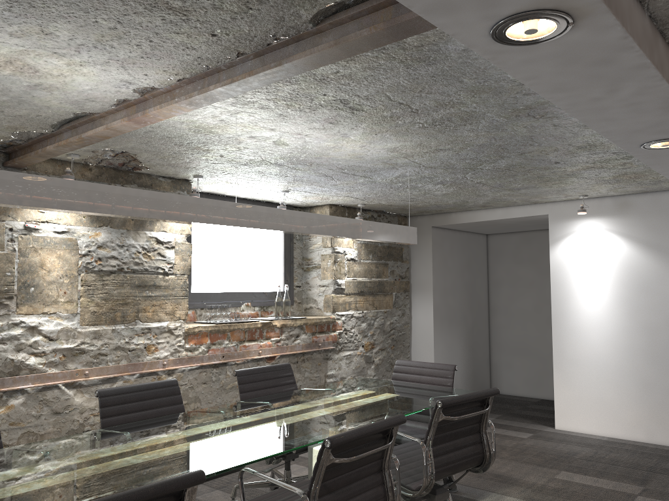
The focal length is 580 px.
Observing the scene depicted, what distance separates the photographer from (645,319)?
16.4 feet

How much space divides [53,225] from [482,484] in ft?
10.7

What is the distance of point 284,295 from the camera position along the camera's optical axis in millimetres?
5134

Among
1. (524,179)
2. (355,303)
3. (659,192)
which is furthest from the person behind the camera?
(355,303)

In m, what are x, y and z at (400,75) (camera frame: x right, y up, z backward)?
(0.25, 0.67, -2.21)

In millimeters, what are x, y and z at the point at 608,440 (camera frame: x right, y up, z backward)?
(2376, -1651, -5023)

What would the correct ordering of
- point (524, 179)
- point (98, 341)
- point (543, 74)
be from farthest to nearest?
point (524, 179) > point (98, 341) > point (543, 74)

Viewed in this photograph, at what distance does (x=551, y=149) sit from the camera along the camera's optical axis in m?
3.43

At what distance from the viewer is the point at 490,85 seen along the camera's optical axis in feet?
7.62

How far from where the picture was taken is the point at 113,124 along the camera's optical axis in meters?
2.55

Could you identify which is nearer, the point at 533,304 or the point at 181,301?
the point at 181,301

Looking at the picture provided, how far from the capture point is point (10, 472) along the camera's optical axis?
2012 mm

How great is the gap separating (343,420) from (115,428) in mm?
1053

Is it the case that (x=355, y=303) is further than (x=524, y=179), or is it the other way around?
(x=355, y=303)

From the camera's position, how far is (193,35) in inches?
72.7

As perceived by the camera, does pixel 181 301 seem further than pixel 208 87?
Yes

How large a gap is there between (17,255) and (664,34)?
3.36 metres

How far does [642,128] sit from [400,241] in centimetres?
158

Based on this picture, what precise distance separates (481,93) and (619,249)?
11.1 feet

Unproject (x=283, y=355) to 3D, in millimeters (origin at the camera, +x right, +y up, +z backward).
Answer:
(-438, -895, -4944)

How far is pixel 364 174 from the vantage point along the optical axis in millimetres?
4127

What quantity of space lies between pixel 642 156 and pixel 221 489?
327 cm

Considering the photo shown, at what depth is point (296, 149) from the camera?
3.38m
